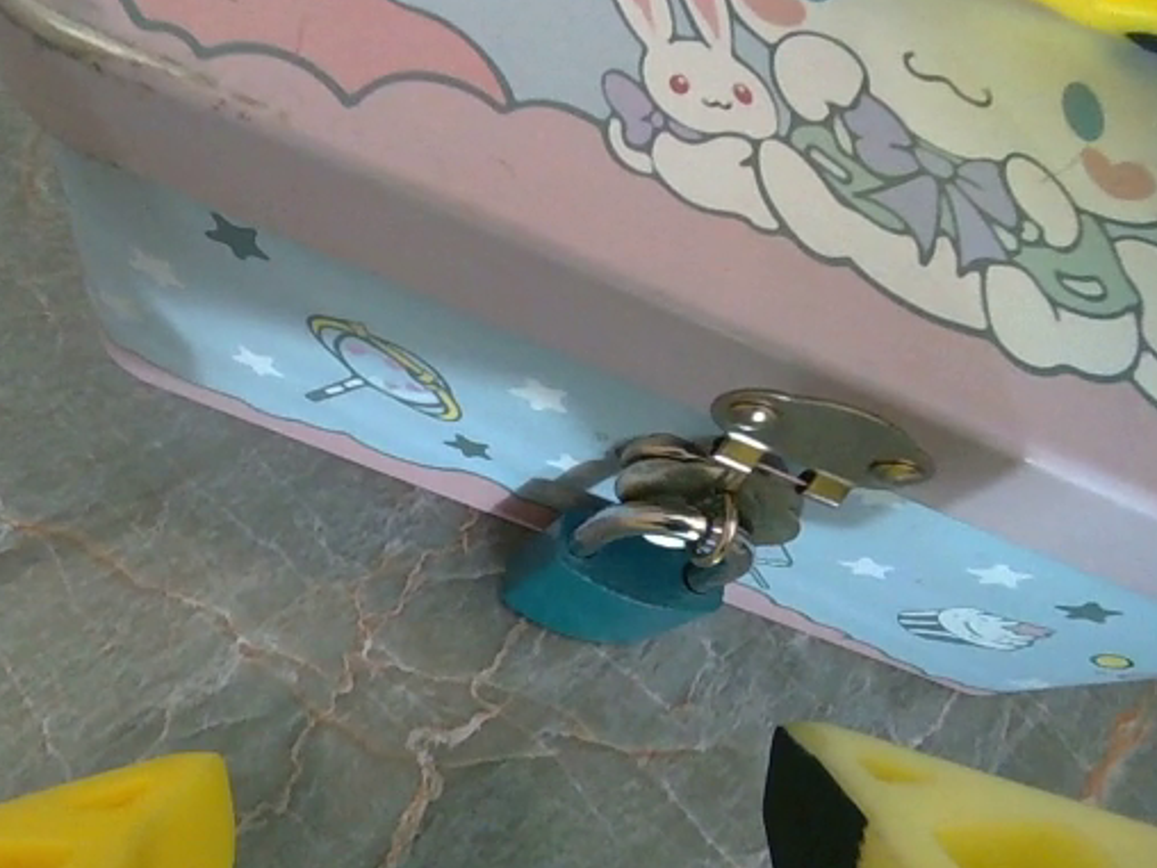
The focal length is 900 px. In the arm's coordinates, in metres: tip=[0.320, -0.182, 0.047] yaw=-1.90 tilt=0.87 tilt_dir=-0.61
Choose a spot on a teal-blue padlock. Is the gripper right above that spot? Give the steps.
Teal-blue padlock: pixel (616, 575)
Spot straight below the gripper: (419, 779)
Error right in the picture ≈ 0.019 m
Error up in the picture ≈ 0.024 m
Picture right, in the arm's axes = (cos(yaw), sin(yaw)) = (cos(-1.90), sin(-1.90)) = (-0.323, -0.946)
Picture up, in the arm's axes = (-sin(yaw), cos(yaw)) = (0.946, -0.323)
Move = error right * picture right + error up * picture up = 0.019 * (-0.323, -0.946) + 0.024 * (0.946, -0.323) = (0.017, -0.026) m
New position = tip + move = (0.320, -0.182) + (0.017, -0.026) = (0.337, -0.208) m
Length of the move = sqrt(0.017^2 + (-0.026)^2) = 0.031 m
Lined up (within 0.02 m)? 0.031 >= 0.02, so no
